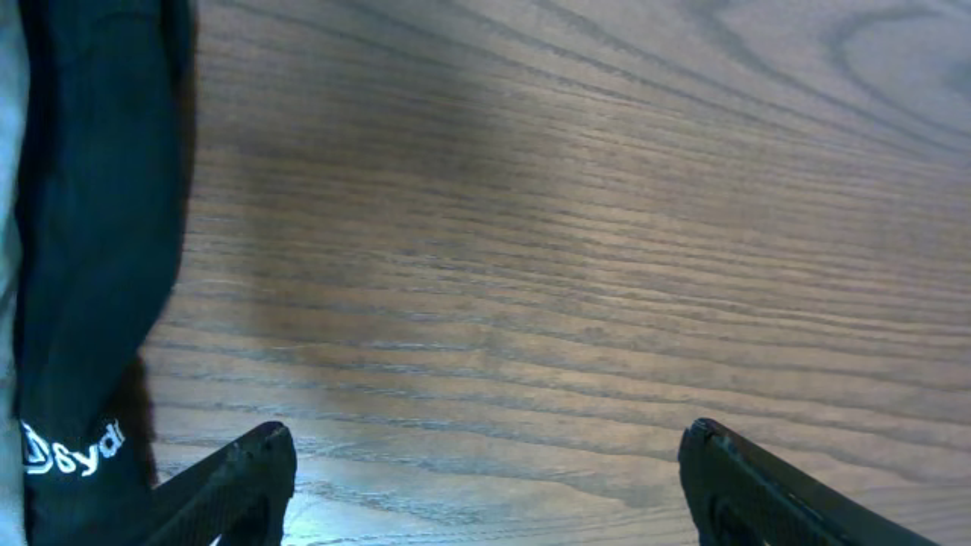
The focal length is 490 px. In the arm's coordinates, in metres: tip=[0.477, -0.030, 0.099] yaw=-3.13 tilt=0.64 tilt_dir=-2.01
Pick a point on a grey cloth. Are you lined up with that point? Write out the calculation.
Grey cloth: at (15, 69)
Where the gripper would land, going straight down: (404, 387)
Gap right in the image ≈ -0.119 m
Gap up in the image ≈ 0.095 m
Image right, in the arm's axes = (cos(yaw), sin(yaw)) = (cos(-3.13), sin(-3.13)) = (-1.000, -0.012)
Image up, in the arm's axes = (-sin(yaw), cos(yaw)) = (0.012, -1.000)
Move = gap right · image right + gap up · image up = -0.119 · (-1.000, -0.012) + 0.095 · (0.012, -1.000) = (0.120, -0.094) m
New position = tip + move = (0.477, -0.030) + (0.120, -0.094) = (0.597, -0.124) m
Length of the move = √(0.120² + (-0.094)²) = 0.152 m
Lined up (within 0.02 m)? 0.152 ≥ 0.02, so no
